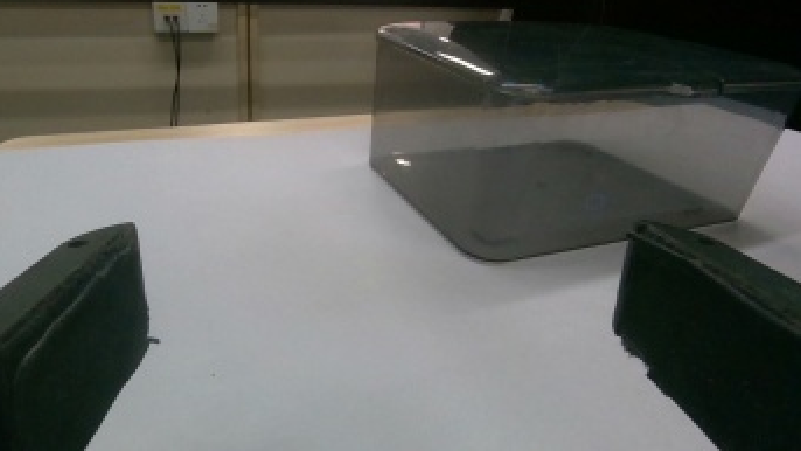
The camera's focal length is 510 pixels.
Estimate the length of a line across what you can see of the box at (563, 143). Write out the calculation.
Real span: about 25.3 cm
Edge pixels: (373, 136), (769, 152)
Span in the image = sqrt((769 - 373)^2 + (152 - 136)^2) = 396 px
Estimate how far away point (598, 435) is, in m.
0.185
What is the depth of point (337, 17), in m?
1.553
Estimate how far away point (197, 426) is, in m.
0.178
